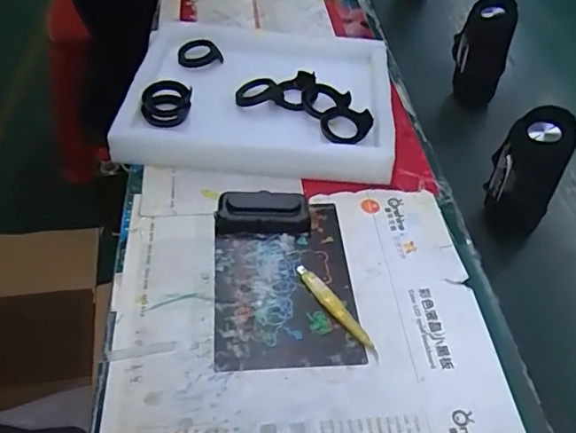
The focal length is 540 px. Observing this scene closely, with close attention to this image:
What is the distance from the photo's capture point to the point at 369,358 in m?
0.518

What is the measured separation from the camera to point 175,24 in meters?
0.869

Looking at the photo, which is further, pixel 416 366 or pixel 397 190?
pixel 397 190

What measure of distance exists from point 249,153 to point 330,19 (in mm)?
444

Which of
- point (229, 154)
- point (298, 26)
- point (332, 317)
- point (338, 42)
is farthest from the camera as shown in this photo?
point (298, 26)

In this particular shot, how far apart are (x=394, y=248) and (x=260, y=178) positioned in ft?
0.615

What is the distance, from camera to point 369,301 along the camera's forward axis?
0.569 metres

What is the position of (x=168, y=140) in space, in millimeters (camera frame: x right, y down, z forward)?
(-151, -96, 682)

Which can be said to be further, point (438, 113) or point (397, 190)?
point (438, 113)

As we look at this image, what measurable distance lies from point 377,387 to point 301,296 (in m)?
0.122

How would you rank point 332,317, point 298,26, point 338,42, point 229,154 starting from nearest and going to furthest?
point 332,317 → point 229,154 → point 338,42 → point 298,26

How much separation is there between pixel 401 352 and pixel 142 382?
0.245 metres

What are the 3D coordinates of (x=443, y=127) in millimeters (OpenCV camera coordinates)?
(248, -142, 860)

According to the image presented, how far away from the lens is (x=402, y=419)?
480 millimetres

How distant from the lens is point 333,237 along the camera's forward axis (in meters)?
0.624

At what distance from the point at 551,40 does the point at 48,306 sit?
1.138m

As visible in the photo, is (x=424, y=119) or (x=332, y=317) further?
(x=424, y=119)

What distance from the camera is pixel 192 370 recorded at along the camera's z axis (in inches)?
19.70

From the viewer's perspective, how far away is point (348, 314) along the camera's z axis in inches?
21.41

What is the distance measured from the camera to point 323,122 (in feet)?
2.384

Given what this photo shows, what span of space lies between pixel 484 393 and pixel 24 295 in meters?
0.875

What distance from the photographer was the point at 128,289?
0.557 meters

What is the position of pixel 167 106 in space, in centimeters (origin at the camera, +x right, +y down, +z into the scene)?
(-16.5, -15.1, 74.0)
